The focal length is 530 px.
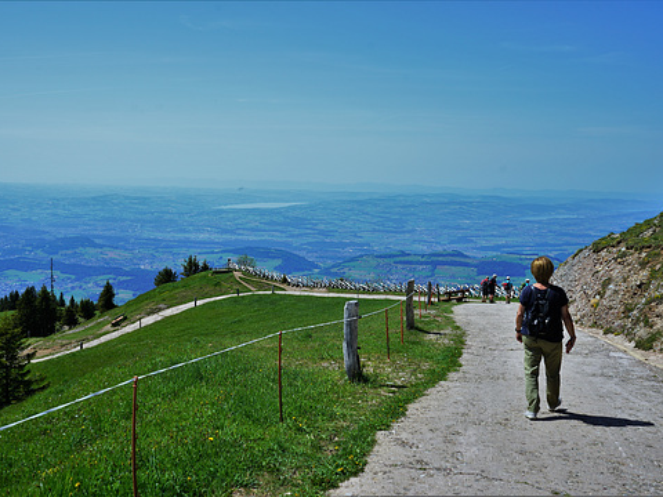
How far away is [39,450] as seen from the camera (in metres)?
9.42

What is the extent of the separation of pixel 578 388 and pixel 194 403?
27.0ft

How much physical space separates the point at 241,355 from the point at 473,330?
1075 cm

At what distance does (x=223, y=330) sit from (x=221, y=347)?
73.9 ft

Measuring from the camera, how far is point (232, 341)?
2190 centimetres

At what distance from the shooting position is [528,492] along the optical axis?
21.3 ft

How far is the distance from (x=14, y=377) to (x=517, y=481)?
44877mm

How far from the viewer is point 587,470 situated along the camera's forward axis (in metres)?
7.23

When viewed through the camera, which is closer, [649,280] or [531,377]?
[531,377]

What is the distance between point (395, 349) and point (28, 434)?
10.3m

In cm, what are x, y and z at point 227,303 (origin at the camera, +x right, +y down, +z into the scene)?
(-1105, 579, 5555)

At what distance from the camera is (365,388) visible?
11945mm

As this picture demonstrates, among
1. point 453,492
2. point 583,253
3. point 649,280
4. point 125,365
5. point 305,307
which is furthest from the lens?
point 305,307

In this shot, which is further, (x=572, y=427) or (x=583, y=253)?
(x=583, y=253)

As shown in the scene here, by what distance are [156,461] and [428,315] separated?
21.6 metres

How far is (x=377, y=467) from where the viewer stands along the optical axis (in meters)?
7.38

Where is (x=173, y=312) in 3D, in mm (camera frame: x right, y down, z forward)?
(-17535, 7140, 57793)

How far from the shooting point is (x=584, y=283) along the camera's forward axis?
2629cm

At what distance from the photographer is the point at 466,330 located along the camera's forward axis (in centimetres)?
2218

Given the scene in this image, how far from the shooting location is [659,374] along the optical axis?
44.8 feet

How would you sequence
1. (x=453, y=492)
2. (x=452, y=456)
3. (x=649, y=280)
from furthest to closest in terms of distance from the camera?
(x=649, y=280)
(x=452, y=456)
(x=453, y=492)

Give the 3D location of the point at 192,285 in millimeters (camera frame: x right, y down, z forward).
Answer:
(-18746, 4969, 70551)
